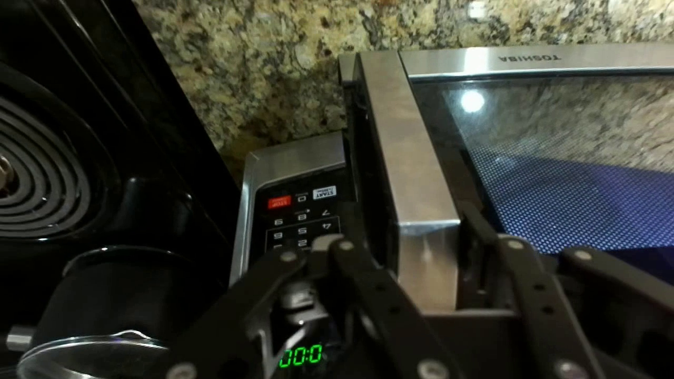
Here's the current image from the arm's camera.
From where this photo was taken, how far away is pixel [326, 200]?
Roughly 0.320 m from the viewpoint.
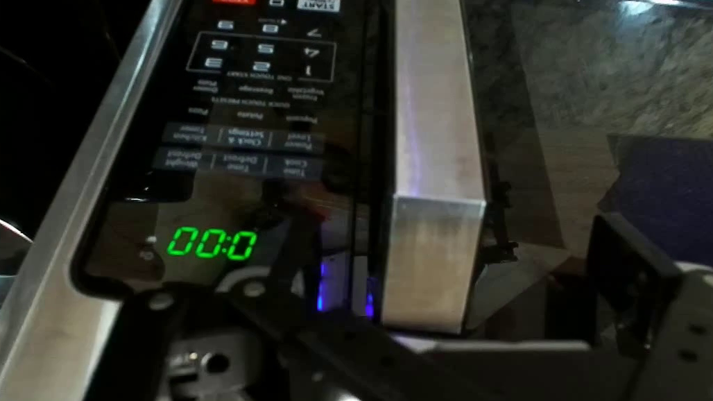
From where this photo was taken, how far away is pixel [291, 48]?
Roughly 0.218 m from the viewpoint.
